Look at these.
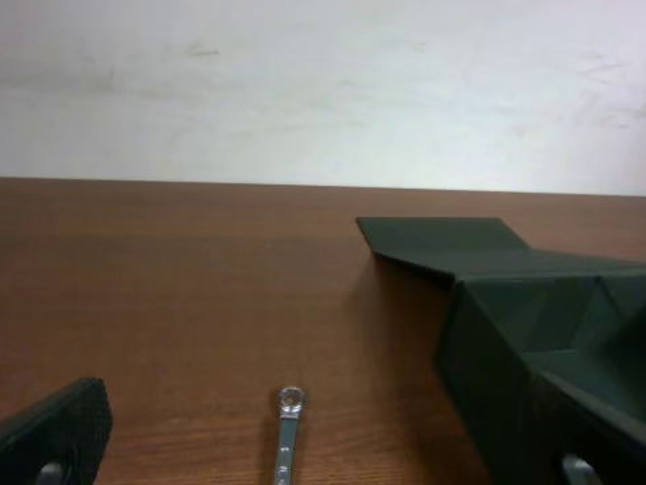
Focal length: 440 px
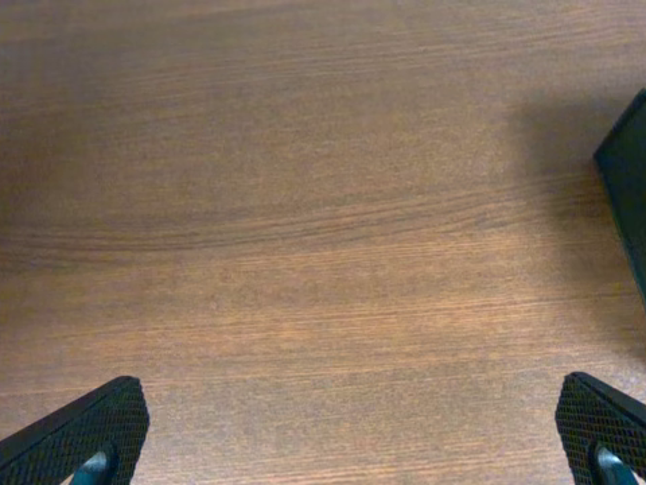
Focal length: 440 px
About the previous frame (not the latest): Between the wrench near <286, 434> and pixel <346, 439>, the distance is 4 cm.
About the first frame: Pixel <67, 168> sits 58 cm from the camera.
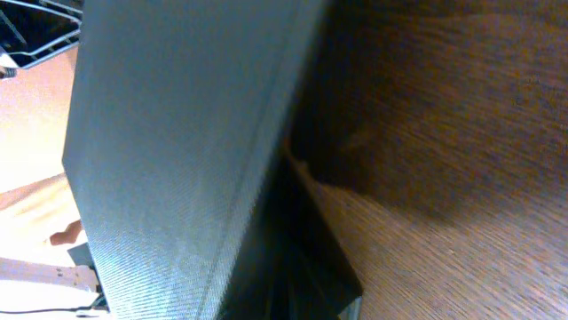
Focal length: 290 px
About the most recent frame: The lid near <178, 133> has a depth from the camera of 8 cm.
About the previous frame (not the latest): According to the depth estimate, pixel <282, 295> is 35 cm from the camera.
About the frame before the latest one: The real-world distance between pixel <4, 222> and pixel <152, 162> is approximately 14 cm.
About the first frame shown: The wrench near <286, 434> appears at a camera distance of 27 cm.
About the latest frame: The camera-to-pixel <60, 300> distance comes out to 44 cm.
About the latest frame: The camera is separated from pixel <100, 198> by 13 cm.
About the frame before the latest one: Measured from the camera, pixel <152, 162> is 41 cm away.
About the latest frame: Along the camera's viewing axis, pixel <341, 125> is 10 cm out.
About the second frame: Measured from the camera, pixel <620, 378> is 29 cm away.
